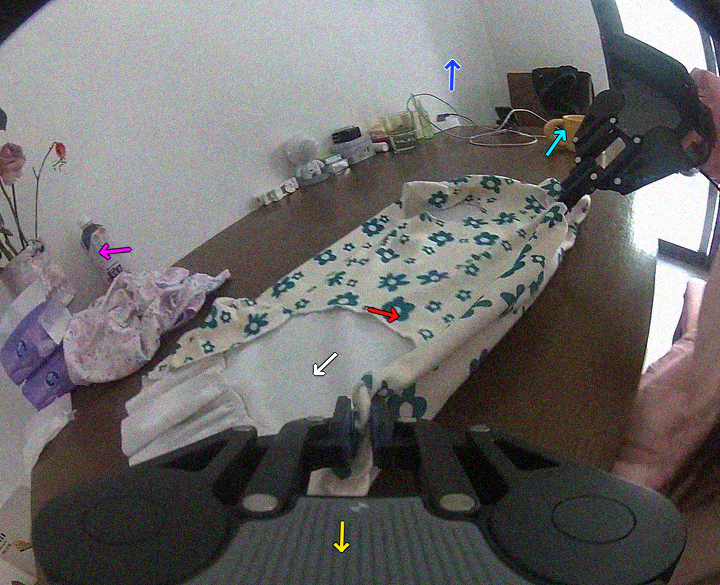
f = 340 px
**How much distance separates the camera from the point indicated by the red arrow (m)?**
0.297 m from the camera.

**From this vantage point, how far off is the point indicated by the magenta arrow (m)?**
Roughly 0.501 m from the viewpoint.

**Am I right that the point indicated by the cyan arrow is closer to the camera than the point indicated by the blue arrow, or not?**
Yes.

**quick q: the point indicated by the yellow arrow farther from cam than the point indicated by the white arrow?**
No.

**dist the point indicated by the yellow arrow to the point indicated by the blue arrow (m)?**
Roughly 1.563 m in a straight line.

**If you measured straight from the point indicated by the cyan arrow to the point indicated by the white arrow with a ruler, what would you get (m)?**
Somewhere around 0.758 m.

